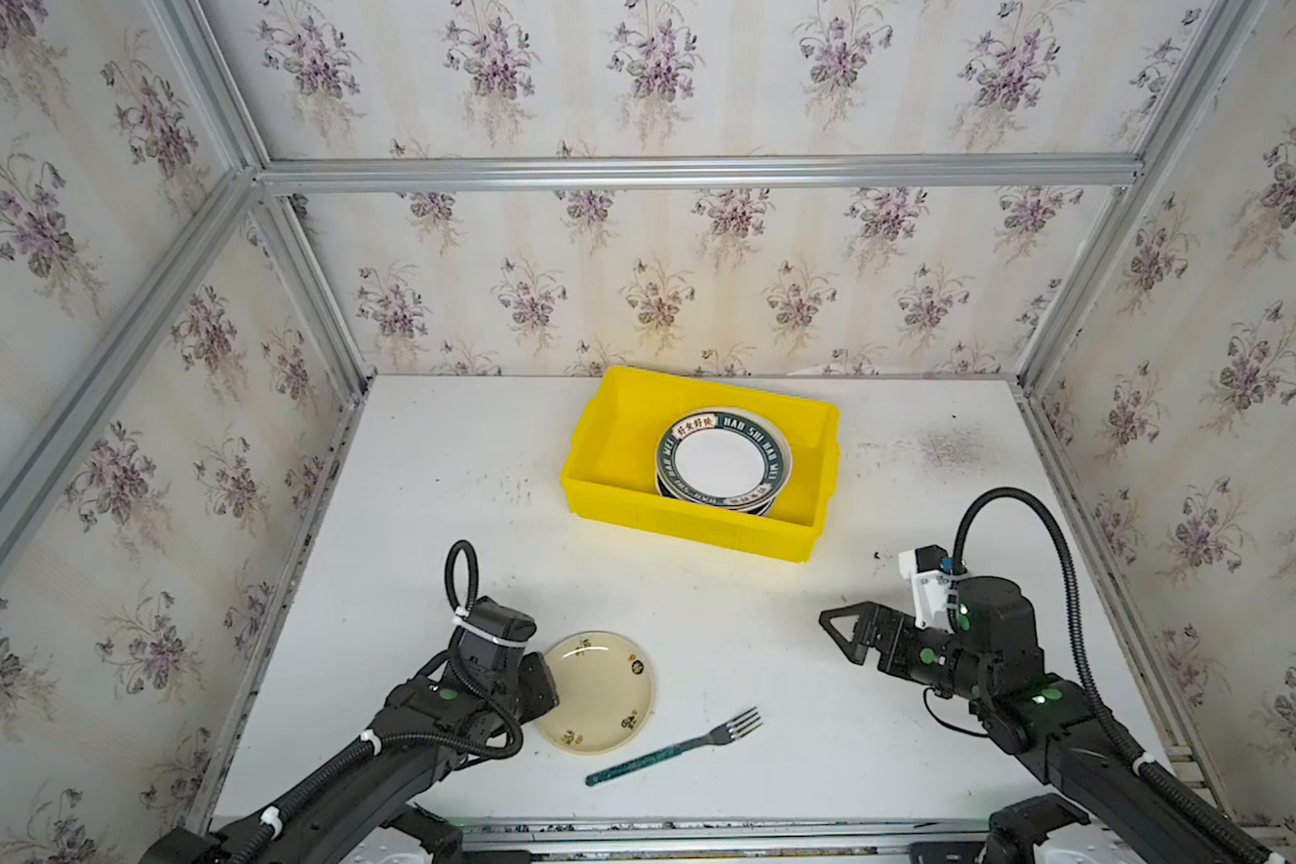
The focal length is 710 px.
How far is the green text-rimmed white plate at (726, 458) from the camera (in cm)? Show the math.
Edge pixels: (659, 444), (792, 471)
Actual span ≈ 19.6 cm
Span in pixels = √((792 − 659)² + (471 − 444)²) = 136 px
Depth = focal length × actual span / span in pixels = 710 × 19.6 / 136 = 102.3 cm
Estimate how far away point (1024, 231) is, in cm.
110.0
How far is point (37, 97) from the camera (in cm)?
65.2
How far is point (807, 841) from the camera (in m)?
0.78
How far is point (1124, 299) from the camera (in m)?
1.06
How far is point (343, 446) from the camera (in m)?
1.19
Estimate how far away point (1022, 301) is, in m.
1.19
